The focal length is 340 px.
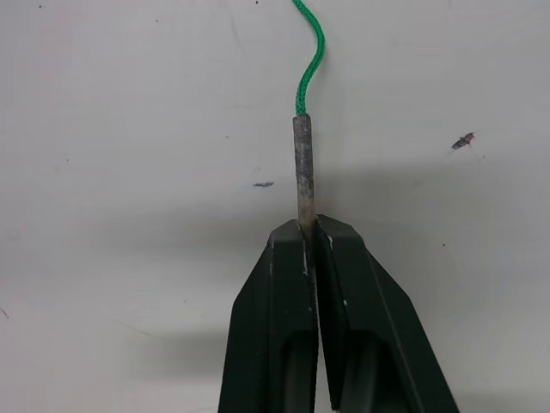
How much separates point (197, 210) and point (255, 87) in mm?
41

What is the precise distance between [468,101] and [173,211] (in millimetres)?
95

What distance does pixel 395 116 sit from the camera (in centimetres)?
9.7

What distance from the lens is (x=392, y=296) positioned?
0.220 feet

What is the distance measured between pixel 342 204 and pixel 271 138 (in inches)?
1.12

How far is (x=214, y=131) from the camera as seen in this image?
0.336ft

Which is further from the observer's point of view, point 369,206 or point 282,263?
point 369,206

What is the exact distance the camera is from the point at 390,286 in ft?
0.23

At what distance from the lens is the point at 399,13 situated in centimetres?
9.7

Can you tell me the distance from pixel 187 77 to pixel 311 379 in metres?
0.09

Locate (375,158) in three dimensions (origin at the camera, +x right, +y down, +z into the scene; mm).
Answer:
(29, -13, 98)

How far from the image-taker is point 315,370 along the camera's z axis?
0.209ft

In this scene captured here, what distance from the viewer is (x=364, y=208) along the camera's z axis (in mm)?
98

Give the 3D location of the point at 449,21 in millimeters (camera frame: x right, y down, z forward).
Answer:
(51, -53, 97)

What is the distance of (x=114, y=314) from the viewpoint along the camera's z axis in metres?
0.11

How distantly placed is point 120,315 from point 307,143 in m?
0.08

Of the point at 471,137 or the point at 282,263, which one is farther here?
the point at 471,137

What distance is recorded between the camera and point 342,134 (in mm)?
97

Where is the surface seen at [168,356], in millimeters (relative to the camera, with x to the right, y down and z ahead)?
(-36, 51, 112)

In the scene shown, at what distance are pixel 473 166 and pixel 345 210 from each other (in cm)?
4.0

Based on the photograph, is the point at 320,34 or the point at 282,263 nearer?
the point at 282,263
